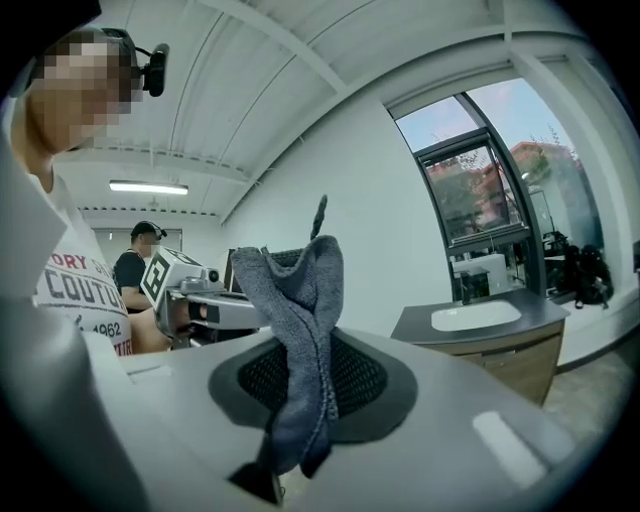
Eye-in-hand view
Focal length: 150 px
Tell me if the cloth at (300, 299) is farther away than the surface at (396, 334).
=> No
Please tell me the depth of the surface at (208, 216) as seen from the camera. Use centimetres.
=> 334.8 centimetres
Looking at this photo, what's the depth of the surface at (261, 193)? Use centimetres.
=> 246.9 centimetres
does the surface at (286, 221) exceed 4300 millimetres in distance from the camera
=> No
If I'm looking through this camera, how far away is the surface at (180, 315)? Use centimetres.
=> 13.9 centimetres
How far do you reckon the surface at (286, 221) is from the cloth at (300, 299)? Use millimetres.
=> 2047 millimetres
